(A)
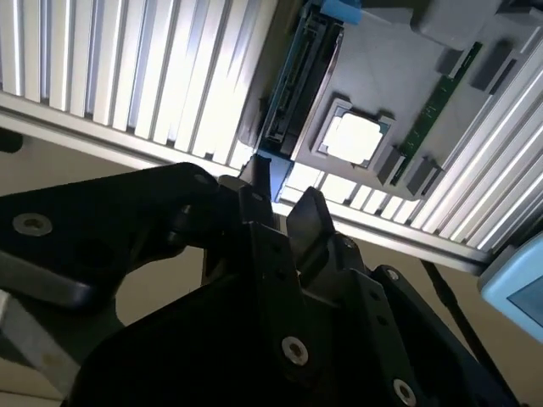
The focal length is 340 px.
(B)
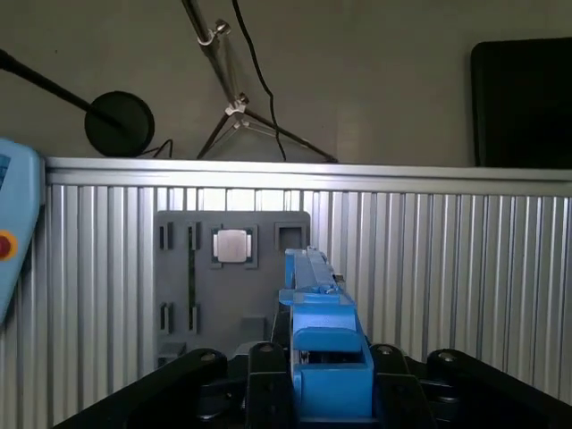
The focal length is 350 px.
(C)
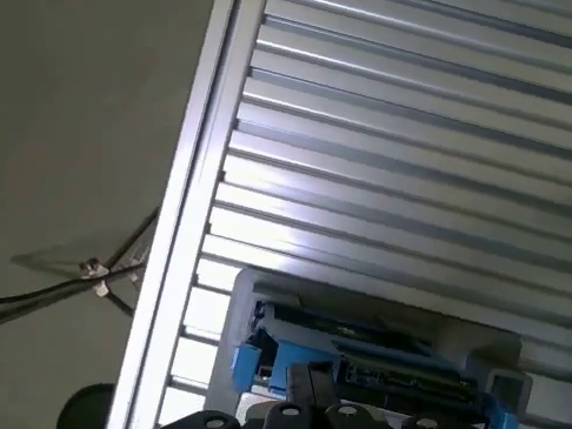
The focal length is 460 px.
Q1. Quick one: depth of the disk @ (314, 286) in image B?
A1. Its depth is about 0.13 meters.

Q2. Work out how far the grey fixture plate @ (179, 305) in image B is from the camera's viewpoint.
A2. Somewhere near 0.47 meters.

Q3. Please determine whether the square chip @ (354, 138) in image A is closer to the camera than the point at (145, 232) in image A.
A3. no

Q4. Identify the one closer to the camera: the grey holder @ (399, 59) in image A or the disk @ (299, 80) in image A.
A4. The disk sits closer.

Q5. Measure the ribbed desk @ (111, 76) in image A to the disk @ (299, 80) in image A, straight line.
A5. About 0.22 meters, straight-line.

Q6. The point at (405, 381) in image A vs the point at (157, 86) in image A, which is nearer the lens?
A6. The point at (405, 381) in image A is the nearer one.

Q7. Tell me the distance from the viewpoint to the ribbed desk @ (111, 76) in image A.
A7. Roughly 0.30 meters from the viewpoint.

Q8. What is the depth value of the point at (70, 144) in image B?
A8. Close to 1.29 meters.

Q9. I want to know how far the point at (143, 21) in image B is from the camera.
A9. About 1.28 meters from the camera.

